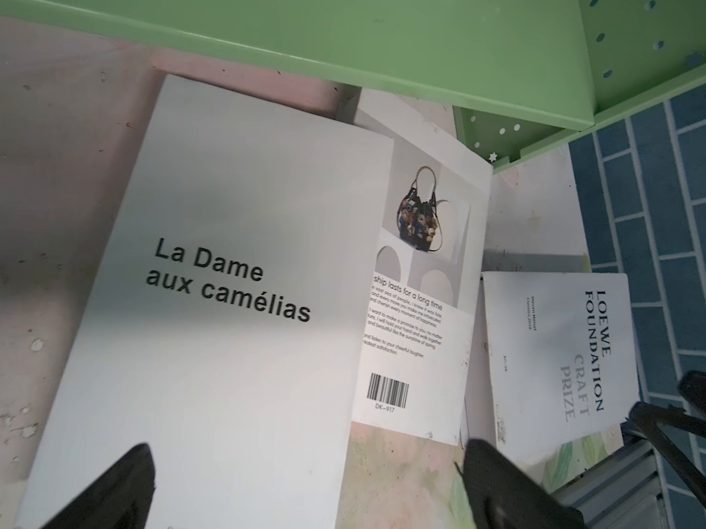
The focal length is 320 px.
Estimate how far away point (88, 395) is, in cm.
17.2
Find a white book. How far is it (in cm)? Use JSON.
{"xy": [211, 368], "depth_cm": 19.1}
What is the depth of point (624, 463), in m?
0.45
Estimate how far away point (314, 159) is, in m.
0.22
